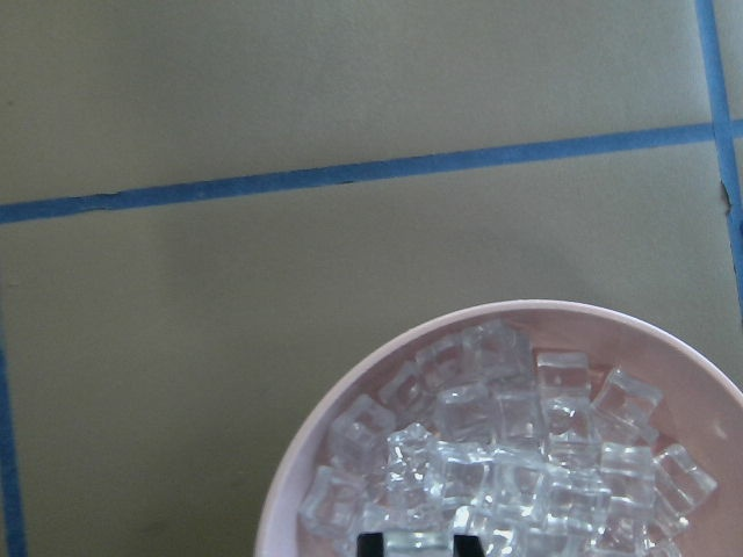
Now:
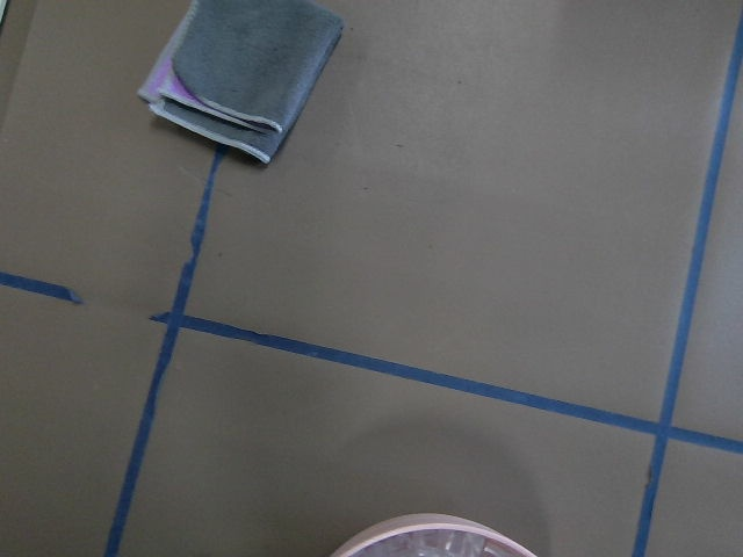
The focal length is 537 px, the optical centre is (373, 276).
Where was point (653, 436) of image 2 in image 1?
[712, 143]
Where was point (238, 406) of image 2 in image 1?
[119, 306]
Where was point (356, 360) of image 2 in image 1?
[264, 183]
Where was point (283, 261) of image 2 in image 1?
[109, 82]
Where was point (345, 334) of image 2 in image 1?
[235, 153]
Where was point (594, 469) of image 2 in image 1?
[649, 215]
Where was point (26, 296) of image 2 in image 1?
out of view
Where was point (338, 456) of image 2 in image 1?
[287, 324]
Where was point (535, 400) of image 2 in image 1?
[535, 150]
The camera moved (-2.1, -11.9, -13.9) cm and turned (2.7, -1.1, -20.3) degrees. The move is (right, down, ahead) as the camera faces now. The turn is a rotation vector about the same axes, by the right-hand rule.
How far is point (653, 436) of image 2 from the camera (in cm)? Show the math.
In image 1: (712, 143)
Lens distortion: small
With the camera's turn undone = (712, 143) rotated by (-2.7, 1.1, 20.3) degrees = (746, 296)
Parallax in y = 296 - 436 = -140 px
Pixels from centre = 296 - 276 = 20 px
Depth = (focal length * move down - pixels from centre * move ahead) / parallax = (537 * (-11.9) - 20 * (-13.9)) / (-140) = (-6390.3 - (-278)) / (-140) = -6112.3 / (-140) = 43.7 cm
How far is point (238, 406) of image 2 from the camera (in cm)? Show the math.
In image 1: (119, 306)
Lens distortion: small
With the camera's turn undone = (119, 306) rotated by (-2.7, 1.1, 20.3) degrees = (132, 243)
Parallax in y = 243 - 406 = -163 px
Pixels from centre = 243 - 276 = -33 px
Depth = (focal length * move down - pixels from centre * move ahead) / parallax = (537 * (-11.9) - (-33) * (-13.9)) / (-163) = (-6390.3 - 458.7) / (-163) = -6849 / (-163) = 42.0 cm
